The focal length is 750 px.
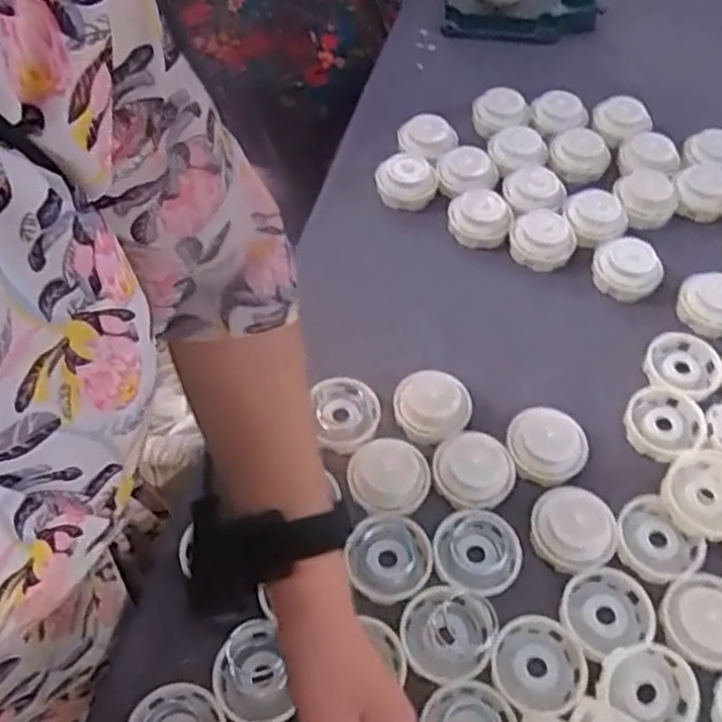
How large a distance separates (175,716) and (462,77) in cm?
74.7

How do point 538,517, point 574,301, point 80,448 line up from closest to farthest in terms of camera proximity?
point 80,448, point 538,517, point 574,301

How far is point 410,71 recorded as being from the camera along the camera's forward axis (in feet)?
2.892

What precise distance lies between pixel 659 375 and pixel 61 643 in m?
0.486

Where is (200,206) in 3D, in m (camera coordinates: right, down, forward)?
(-0.075, -0.072, 0.351)

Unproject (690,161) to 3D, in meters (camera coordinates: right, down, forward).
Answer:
(0.333, -0.202, 0.763)

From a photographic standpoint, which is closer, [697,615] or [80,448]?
[80,448]

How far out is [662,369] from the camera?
0.628m

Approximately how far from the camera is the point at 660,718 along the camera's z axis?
0.482 metres

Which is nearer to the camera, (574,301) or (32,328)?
(32,328)

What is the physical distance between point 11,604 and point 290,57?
794 millimetres

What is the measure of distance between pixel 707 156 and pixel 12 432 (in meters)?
0.716

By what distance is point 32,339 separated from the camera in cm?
26.9

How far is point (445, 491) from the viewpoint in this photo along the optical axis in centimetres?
56.4

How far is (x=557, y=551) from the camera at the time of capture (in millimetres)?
532

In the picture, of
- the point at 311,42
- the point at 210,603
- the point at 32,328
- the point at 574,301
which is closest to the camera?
the point at 32,328

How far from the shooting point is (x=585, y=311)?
0.743 meters

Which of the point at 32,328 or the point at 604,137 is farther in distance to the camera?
the point at 604,137

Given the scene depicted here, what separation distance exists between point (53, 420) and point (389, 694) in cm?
21.1

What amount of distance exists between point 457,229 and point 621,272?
154 millimetres

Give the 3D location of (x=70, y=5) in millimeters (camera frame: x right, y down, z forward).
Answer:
(-92, -112, 238)

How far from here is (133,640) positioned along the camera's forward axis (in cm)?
51.0

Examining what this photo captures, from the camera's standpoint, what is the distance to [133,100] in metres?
0.284
